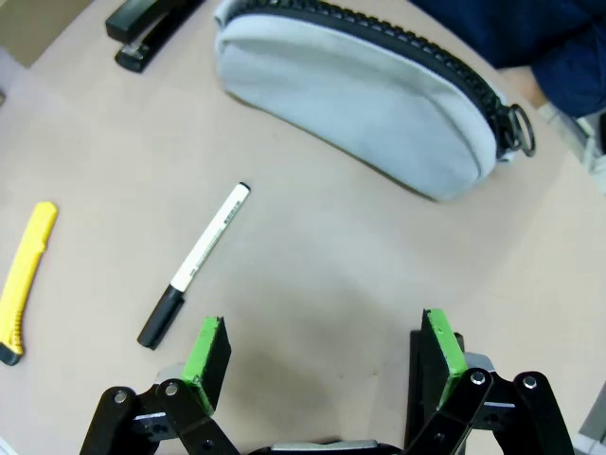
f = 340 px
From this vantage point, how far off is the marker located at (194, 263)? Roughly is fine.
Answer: 24 centimetres
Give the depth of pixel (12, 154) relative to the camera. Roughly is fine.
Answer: 22 centimetres
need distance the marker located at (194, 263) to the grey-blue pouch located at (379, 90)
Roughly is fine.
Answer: 17 centimetres
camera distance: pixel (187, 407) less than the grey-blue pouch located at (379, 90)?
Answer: Yep
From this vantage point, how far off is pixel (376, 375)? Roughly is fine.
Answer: 24 centimetres
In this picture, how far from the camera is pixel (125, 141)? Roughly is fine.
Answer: 24 centimetres
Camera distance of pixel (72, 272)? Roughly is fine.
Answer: 22 centimetres
